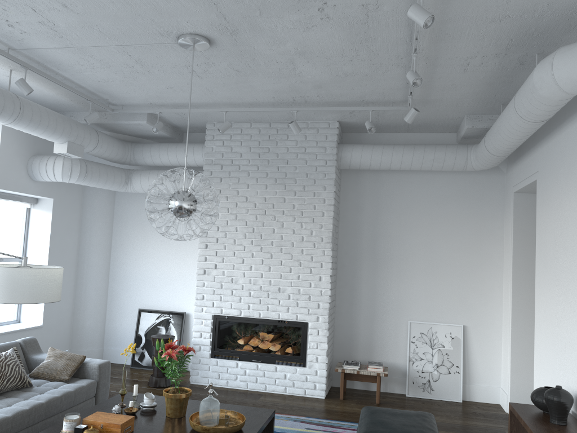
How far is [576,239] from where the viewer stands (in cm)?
361

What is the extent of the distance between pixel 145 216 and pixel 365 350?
348cm

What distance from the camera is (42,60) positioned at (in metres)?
4.46

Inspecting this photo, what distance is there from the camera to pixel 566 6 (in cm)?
307

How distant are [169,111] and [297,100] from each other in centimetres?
148

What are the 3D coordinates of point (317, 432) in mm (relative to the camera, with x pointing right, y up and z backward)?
(265, -1971, -4558)

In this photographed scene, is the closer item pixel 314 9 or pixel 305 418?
pixel 314 9

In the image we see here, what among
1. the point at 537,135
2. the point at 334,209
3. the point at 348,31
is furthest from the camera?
the point at 334,209

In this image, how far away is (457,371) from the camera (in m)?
5.90

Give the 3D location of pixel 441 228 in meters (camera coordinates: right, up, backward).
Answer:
(1.88, -0.14, -6.15)

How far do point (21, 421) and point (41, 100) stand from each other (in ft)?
11.9

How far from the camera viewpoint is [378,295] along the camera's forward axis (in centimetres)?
623

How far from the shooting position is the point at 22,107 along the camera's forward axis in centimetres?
469

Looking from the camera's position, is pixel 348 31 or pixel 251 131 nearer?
pixel 348 31

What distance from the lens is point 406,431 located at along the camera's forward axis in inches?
133

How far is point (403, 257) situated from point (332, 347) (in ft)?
4.62

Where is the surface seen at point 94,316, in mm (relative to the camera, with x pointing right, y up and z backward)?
(-2645, -1359, -6830)

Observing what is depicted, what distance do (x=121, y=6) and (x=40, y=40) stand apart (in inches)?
42.9

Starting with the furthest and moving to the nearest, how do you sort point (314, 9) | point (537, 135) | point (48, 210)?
1. point (48, 210)
2. point (537, 135)
3. point (314, 9)

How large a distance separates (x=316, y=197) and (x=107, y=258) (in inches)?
124

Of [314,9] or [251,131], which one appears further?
[251,131]

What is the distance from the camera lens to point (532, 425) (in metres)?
3.16

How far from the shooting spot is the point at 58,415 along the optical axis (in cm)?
401
